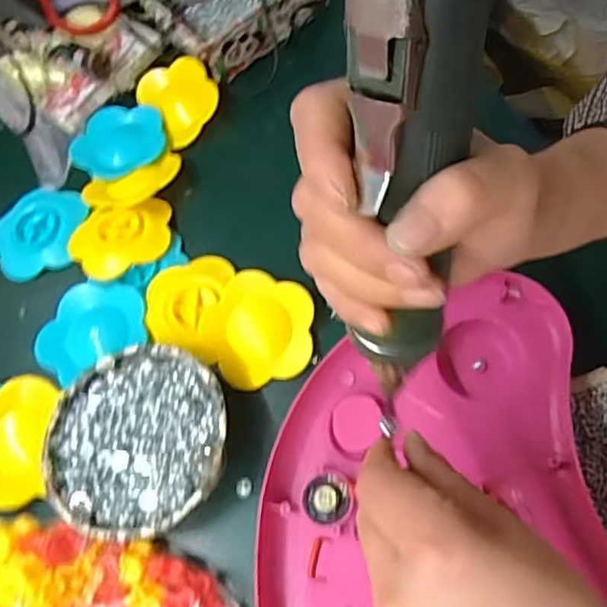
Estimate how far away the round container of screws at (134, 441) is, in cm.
38.7
